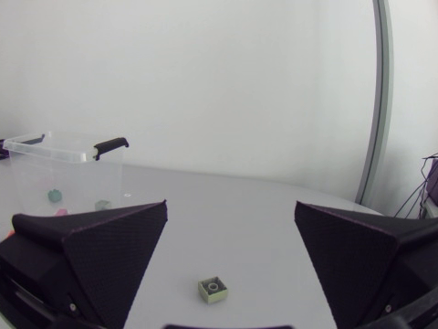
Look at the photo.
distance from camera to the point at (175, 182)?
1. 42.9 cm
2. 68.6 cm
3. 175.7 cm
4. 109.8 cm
2
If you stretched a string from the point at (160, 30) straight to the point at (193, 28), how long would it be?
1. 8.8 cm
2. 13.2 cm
2
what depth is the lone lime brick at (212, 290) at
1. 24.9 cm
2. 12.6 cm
1
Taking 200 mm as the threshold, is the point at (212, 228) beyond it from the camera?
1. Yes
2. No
1
